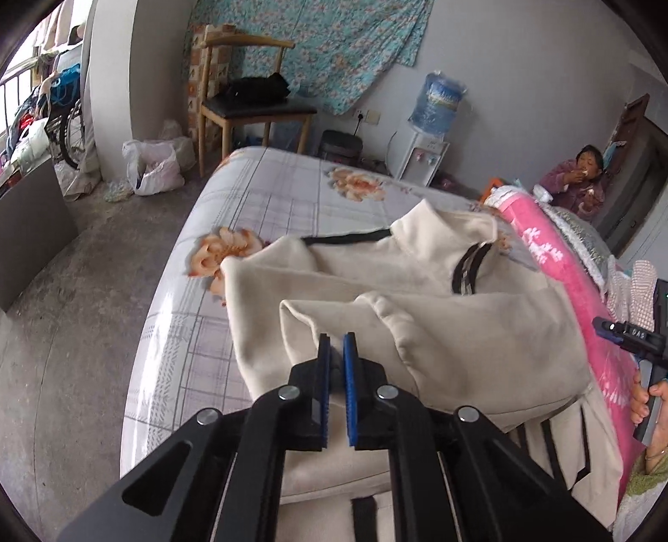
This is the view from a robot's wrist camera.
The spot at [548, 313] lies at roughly 27.9 cm from the camera.
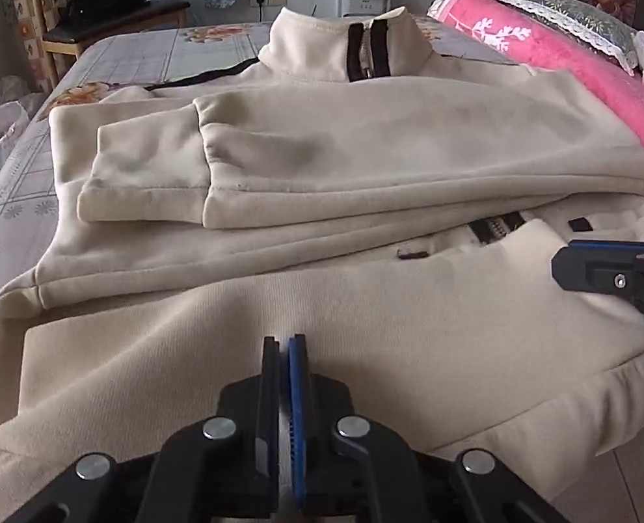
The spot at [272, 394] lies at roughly 9.7 cm from the camera.
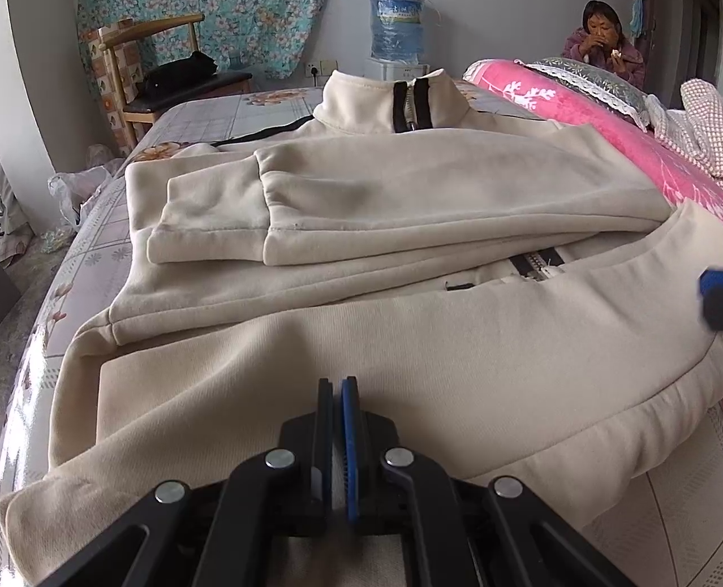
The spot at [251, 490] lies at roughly 6.3 cm from the camera.
